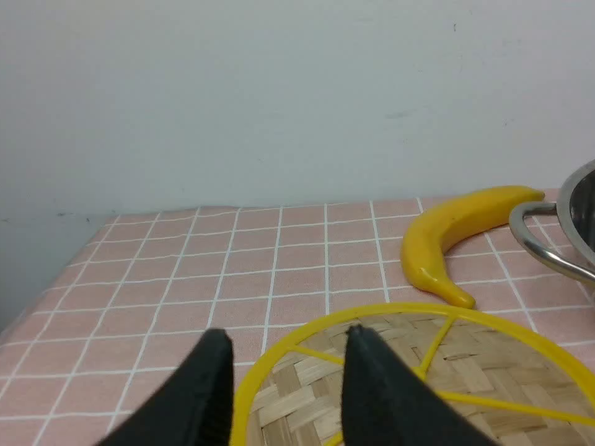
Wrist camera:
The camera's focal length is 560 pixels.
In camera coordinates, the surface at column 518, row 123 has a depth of 21.3 inches.
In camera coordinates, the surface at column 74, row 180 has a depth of 23.5 inches.
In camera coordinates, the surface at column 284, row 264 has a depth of 19.5 inches.
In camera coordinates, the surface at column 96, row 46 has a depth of 20.4 inches.
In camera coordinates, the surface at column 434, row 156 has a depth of 22.1 inches.
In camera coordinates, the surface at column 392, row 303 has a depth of 16.6 inches.
